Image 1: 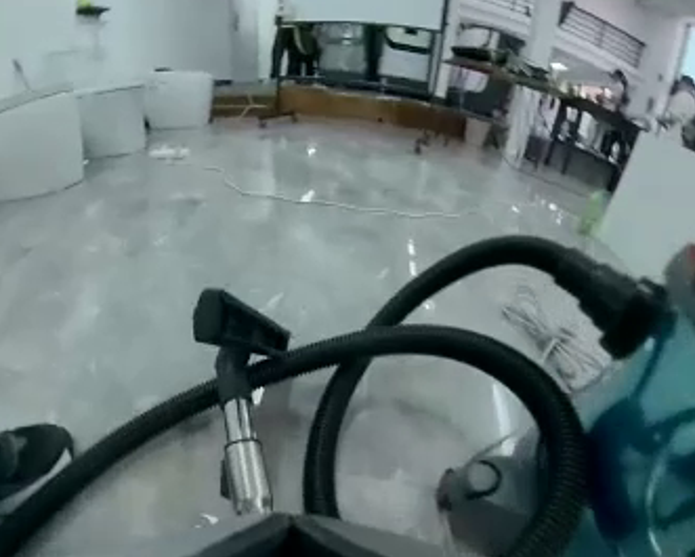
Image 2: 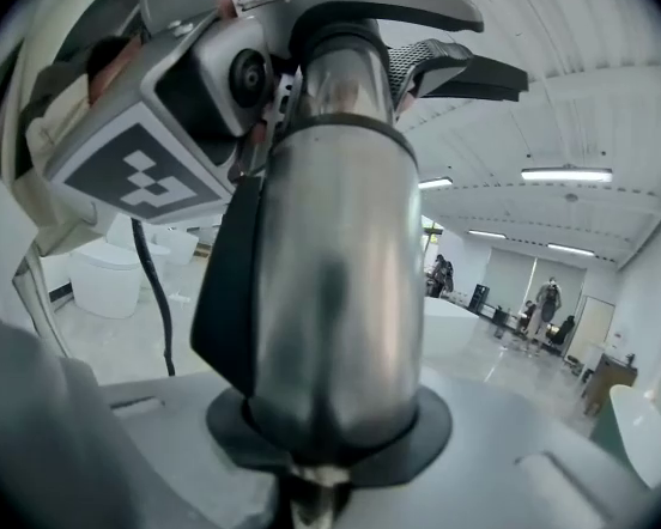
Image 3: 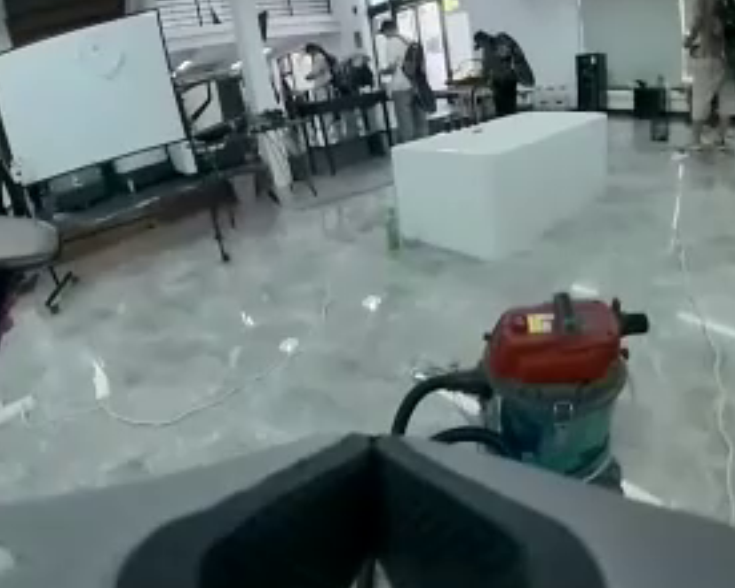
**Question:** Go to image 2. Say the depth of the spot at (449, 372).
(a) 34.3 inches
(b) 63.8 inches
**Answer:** b

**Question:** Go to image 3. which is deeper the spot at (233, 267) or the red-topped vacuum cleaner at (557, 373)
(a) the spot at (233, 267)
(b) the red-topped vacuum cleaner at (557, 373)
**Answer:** a

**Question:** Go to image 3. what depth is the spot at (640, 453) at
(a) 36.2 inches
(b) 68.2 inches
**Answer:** a

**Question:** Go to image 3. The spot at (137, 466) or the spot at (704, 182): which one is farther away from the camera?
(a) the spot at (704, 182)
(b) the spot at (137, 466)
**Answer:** a

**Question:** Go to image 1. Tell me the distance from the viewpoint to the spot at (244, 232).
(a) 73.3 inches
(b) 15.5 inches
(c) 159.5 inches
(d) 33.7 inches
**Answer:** d

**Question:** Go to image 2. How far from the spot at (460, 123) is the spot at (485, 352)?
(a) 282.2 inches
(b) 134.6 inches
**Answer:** b

